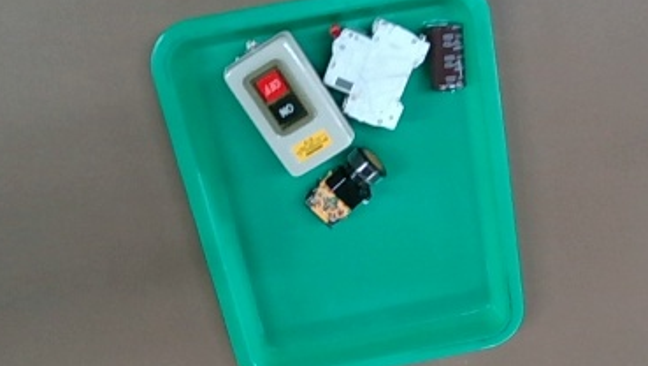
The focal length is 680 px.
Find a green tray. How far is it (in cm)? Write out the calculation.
Pixel: (410, 282)
Edge pixels: (193, 211), (506, 155)
Apparent size = sqrt((506 - 193)**2 + (211 - 155)**2) = 318 px
Physical size ~ 26.6 cm
Distance = focal length * physical size / apparent size = 680 * 26.6 / 318 = 56.9 cm
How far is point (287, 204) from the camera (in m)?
0.59
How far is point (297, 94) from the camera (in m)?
0.51
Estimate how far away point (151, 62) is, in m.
0.52
